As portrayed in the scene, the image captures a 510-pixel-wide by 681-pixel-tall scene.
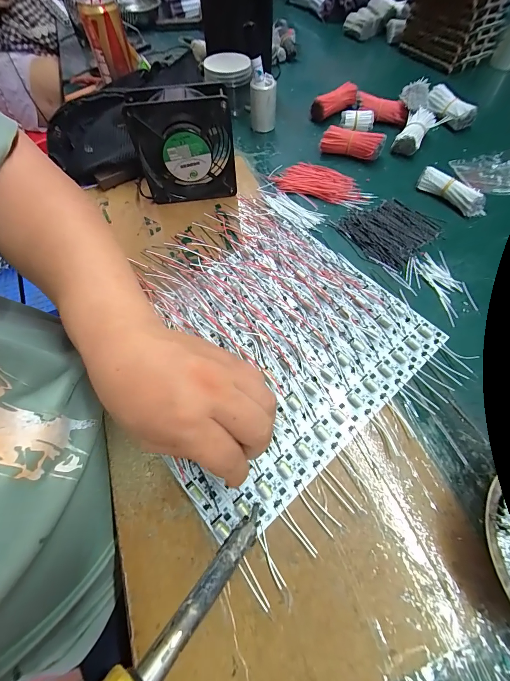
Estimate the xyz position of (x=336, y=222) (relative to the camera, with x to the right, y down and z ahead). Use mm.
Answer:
(111, -160, 392)

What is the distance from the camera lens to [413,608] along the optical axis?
20.3cm

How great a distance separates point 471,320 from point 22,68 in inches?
55.77

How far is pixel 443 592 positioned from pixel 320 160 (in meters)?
0.532

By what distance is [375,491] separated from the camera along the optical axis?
238mm

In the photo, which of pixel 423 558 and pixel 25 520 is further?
pixel 423 558

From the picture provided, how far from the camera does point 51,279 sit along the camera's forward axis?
209 millimetres

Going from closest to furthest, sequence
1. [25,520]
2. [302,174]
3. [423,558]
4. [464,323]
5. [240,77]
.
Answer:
[25,520] → [423,558] → [464,323] → [302,174] → [240,77]

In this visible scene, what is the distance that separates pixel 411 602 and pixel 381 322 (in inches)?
9.11

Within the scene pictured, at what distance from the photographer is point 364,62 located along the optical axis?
2.326 ft

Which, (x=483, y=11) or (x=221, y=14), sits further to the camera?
(x=221, y=14)

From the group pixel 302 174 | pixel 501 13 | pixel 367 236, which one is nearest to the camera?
pixel 367 236

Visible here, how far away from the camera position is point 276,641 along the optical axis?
0.647 ft

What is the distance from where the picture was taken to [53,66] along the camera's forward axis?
940mm

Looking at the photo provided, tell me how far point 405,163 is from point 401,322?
0.298m

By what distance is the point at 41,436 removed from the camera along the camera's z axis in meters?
0.213

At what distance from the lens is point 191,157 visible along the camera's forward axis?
36.6 cm

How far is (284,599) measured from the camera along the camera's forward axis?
0.207 metres

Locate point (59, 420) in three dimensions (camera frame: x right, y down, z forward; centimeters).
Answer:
(-15.3, 6.2, 22.6)

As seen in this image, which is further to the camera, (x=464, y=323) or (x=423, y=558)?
(x=464, y=323)

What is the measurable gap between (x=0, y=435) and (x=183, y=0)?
111.7 cm

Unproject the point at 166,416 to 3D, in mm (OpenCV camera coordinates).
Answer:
(-49, 42, 160)

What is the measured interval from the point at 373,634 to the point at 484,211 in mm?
475
